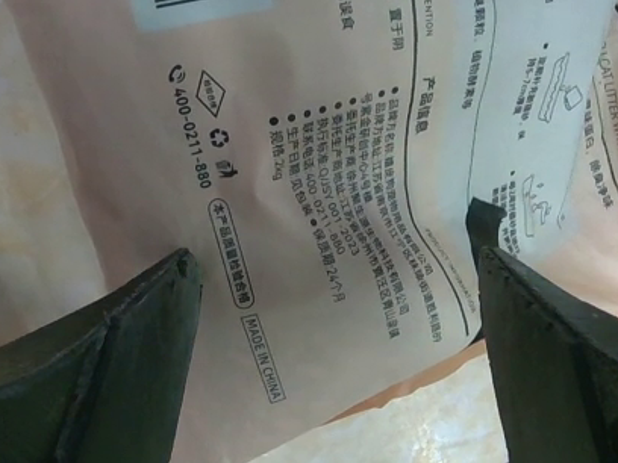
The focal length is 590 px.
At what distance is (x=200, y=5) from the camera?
0.430 ft

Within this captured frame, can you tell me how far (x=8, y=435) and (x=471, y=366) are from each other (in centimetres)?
23.6

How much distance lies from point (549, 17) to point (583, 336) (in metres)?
0.11

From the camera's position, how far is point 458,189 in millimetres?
183

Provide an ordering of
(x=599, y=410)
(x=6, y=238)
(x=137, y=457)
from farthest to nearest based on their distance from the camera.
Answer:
(x=6, y=238) > (x=137, y=457) > (x=599, y=410)

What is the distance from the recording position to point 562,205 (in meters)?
0.22

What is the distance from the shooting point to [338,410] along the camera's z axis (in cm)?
18.8

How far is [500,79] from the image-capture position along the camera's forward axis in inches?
6.55

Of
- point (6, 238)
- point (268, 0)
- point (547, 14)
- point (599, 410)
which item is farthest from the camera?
point (6, 238)

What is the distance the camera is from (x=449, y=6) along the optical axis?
0.484ft

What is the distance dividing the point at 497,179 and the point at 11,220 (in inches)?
6.06

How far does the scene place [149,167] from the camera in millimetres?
145

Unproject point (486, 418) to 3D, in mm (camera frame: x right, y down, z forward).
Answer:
(85, 89, 286)

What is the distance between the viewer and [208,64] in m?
0.14

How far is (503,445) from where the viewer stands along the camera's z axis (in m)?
0.29

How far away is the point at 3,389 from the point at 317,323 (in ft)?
0.33

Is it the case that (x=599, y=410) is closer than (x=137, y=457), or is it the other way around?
(x=599, y=410)

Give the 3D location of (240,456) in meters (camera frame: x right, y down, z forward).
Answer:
(-0.020, 0.067, 0.183)

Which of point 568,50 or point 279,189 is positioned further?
point 568,50

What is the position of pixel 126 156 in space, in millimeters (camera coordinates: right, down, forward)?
(-44, -18, 144)

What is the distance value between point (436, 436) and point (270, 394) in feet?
0.44

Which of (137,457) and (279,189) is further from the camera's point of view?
(279,189)

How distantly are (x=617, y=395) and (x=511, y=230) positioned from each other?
0.445 feet
